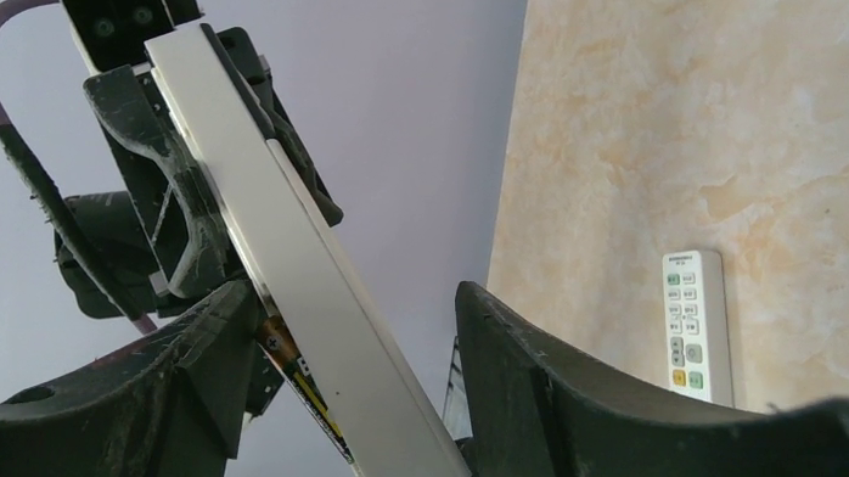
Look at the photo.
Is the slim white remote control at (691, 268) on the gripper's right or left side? right
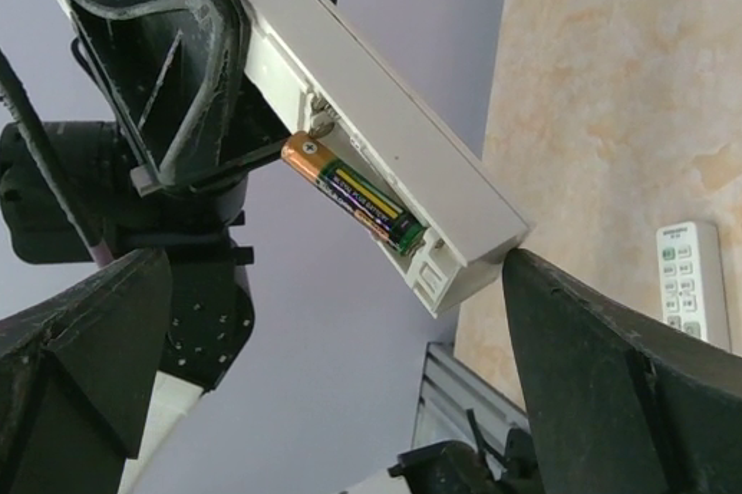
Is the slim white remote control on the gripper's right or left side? right
